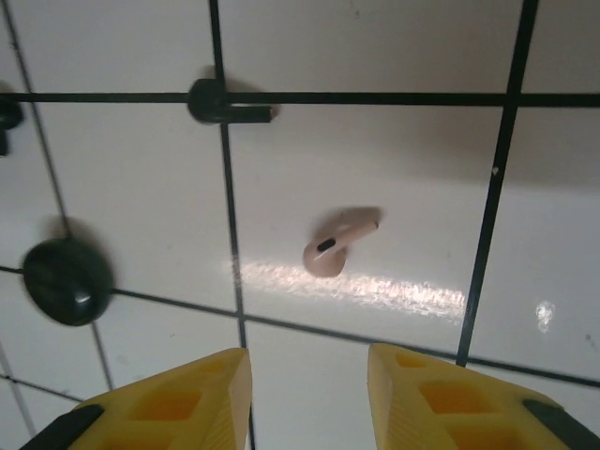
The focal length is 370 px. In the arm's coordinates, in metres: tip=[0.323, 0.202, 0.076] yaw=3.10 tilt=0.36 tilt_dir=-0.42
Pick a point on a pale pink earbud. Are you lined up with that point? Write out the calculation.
Pale pink earbud: at (323, 257)
Where the gripper would land: (357, 264)
Offset right in the image: about -0.011 m
Offset up in the image: about 0.007 m
Image right, in the arm's axes = (cos(yaw), sin(yaw)) = (cos(3.10), sin(3.10)) = (-0.999, 0.042)
Image up, in the arm's axes = (-sin(yaw), cos(yaw)) = (-0.042, -0.999)
Move = offset right * image right + offset up * image up = -0.011 * (-0.999, 0.042) + 0.007 * (-0.042, -0.999) = (0.011, -0.007) m
New position = tip + move = (0.323, 0.202) + (0.011, -0.007) = (0.334, 0.195) m
Distance to move = sqrt(0.011^2 + (-0.007)^2) = 0.013 m
Lined up (within 0.02 m)? 0.013 < 0.02, so yes
